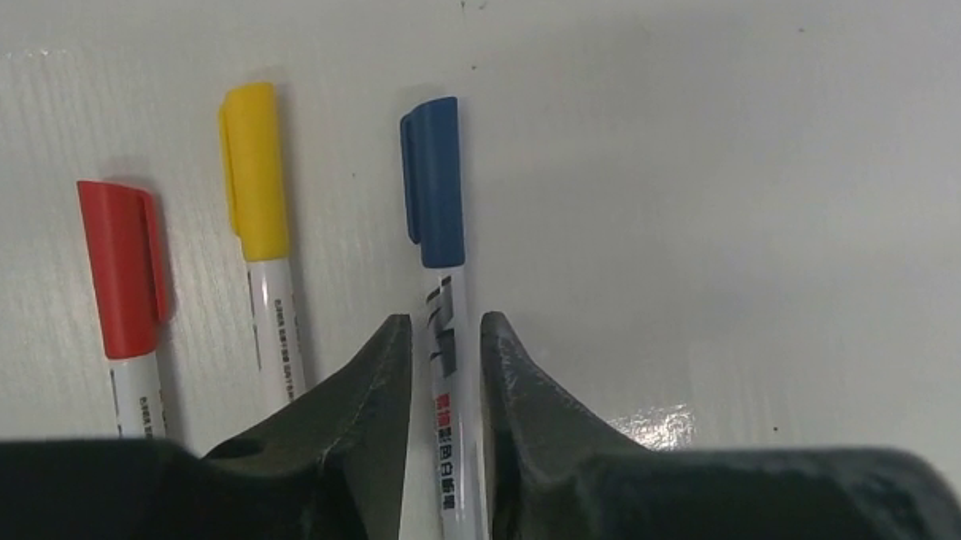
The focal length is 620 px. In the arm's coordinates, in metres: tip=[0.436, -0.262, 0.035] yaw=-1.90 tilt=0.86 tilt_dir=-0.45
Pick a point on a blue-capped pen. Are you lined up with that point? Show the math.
Blue-capped pen: pixel (450, 431)
Spot straight below the gripper: (444, 320)
Error right in the picture: about 0.002 m
Error up in the picture: about -0.029 m
Picture right, in the arm's axes = (cos(yaw), sin(yaw)) = (cos(-1.90), sin(-1.90)) = (-0.323, -0.946)
Picture up, in the arm's axes = (-sin(yaw), cos(yaw)) = (0.946, -0.323)
Move = error right * picture right + error up * picture up = 0.002 * (-0.323, -0.946) + (-0.029) * (0.946, -0.323) = (-0.028, 0.007) m
Goal = tip + move = (0.436, -0.262) + (-0.028, 0.007) = (0.408, -0.255) m
Length of the move = sqrt((-0.028)^2 + 0.007^2) = 0.029 m
Lined up (within 0.02 m)? 0.029 >= 0.02, so no
